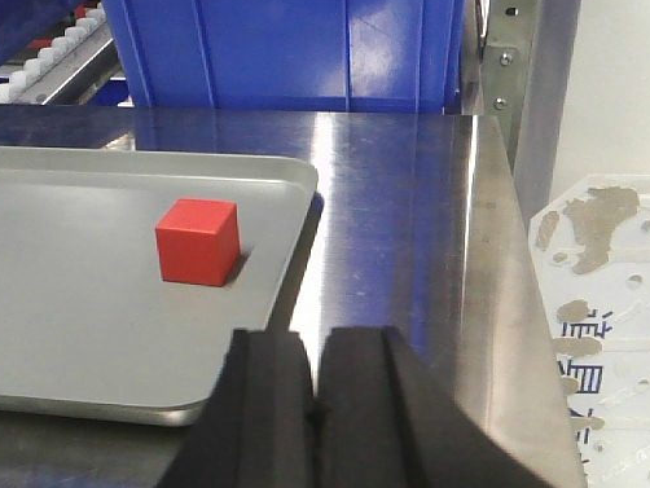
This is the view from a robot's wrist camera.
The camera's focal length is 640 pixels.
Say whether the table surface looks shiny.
Yes, the table surface looks shiny and reflective.
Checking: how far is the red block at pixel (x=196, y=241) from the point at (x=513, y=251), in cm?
Straight-line distance, the red block at pixel (x=196, y=241) to the point at (x=513, y=251): 18.3 centimeters.
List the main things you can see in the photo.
I can see a red cube, a grey tray, a shiny metal table, a large blue plastic object, dark gripper fingers, a metal post, a row of white rollers and a white panel with worn patches and blue markings.
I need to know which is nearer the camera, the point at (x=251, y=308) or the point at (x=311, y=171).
Between the point at (x=251, y=308) and the point at (x=311, y=171), the lens is nearest to the point at (x=251, y=308).
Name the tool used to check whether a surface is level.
A spirit level
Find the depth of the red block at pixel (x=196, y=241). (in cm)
The camera sees the red block at pixel (x=196, y=241) at a depth of 34.0 centimeters.
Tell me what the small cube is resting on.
The small red cube is resting on a shallow grey tray.
